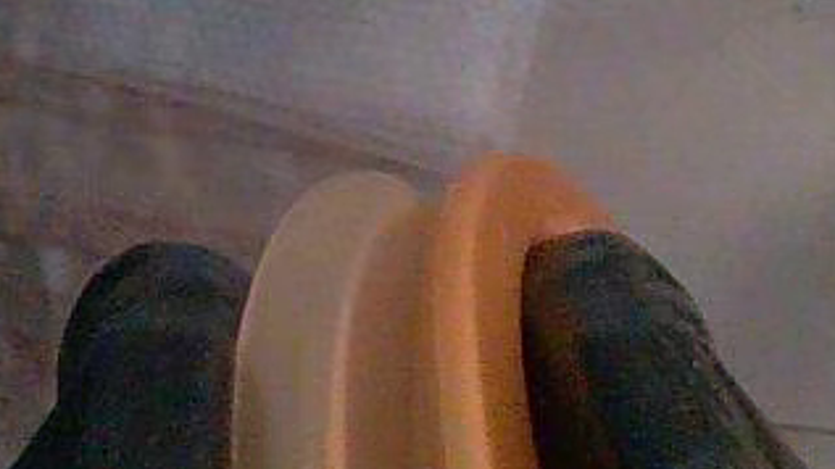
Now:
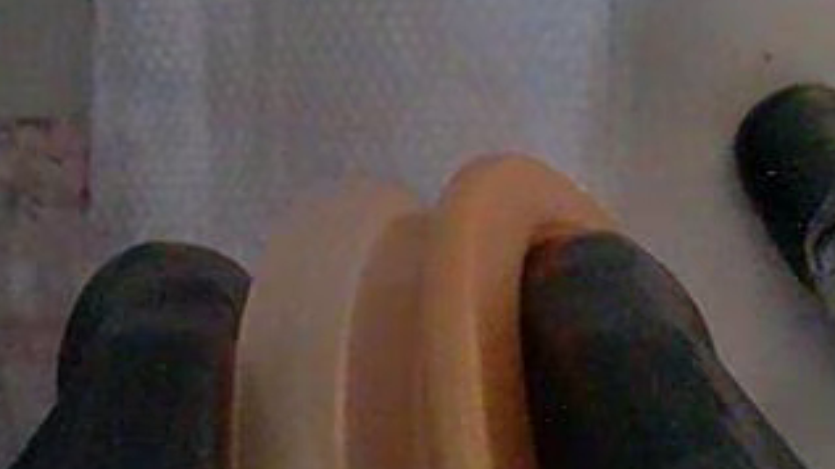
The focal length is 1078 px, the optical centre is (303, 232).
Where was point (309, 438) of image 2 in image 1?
moved
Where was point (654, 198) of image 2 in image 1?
[595, 21]
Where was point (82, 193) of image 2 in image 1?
out of view
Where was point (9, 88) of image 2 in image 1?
out of view
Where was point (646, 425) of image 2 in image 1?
on the gripper
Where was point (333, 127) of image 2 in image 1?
out of view
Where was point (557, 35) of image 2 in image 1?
out of view
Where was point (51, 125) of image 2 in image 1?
out of view
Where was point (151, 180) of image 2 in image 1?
out of view
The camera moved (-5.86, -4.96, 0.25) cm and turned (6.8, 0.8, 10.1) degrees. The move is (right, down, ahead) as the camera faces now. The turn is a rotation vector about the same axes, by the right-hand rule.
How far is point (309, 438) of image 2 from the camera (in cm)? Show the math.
Same point in image 1: it moved, so can't triangulate
Depth ≈ 7.1 cm
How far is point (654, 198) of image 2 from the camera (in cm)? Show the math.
Same point in image 1: (595, 21)
Lens distortion: small
With the camera's turn undone = (595, 21) rotated by (-6.8, -0.8, -10.1) degrees = (544, 106)
Disparity in x = 544 - 654 = -110 px
Pixels from centre = 544 - 303 = 241 px
Depth = (focal length * move right - pixels from centre * move ahead) / disparity = (1078 * (-5.86) - 241 * 0.25) / (-110) = (-6317.08 - 60.25) / (-110) = -6377.33 / (-110) = 58.0 cm
